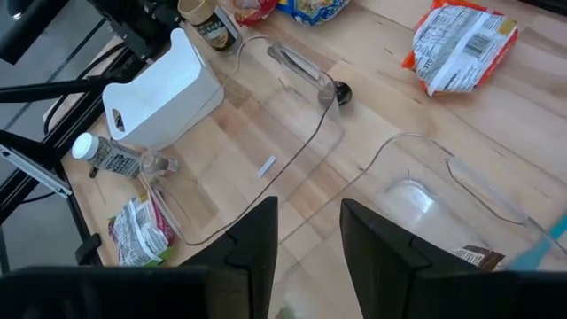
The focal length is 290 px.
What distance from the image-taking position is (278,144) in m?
0.446

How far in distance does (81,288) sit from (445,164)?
1.259 ft

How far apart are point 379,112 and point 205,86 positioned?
278mm

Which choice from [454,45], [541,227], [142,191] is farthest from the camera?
[142,191]

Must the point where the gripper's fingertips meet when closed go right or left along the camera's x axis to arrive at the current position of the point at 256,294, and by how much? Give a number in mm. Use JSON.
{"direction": "left", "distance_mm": 17}

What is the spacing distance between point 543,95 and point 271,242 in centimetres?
40.6

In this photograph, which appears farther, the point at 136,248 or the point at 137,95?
the point at 137,95

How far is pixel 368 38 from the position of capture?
443 mm

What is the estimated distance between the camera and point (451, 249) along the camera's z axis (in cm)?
31.8

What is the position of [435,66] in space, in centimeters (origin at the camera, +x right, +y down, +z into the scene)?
(18.6, -11.7, 35.0)

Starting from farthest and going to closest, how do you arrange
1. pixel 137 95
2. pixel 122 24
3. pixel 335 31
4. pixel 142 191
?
pixel 122 24 → pixel 137 95 → pixel 142 191 → pixel 335 31

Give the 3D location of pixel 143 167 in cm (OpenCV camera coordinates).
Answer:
(-22.6, 1.0, 45.9)

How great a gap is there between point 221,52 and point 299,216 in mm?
350

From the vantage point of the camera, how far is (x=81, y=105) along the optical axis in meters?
0.656

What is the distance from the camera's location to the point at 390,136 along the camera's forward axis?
38.4cm

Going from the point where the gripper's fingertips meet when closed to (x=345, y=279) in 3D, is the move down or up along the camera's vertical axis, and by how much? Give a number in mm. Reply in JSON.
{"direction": "down", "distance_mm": 126}

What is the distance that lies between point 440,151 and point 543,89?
5.20 inches

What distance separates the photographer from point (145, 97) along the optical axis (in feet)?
1.875

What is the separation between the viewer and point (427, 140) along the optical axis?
36.4 centimetres

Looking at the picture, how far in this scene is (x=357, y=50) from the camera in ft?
1.459

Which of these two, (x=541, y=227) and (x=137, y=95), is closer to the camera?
(x=541, y=227)

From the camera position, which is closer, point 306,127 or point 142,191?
point 306,127

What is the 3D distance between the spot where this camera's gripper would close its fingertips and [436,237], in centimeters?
28.2

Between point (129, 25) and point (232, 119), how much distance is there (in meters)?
0.328

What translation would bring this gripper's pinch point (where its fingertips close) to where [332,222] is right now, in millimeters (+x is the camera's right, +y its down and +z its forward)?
(53, 62, 268)

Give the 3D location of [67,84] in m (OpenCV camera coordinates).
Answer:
(-0.441, -0.156, 0.579)

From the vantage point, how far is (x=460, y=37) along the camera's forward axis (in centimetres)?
34.9
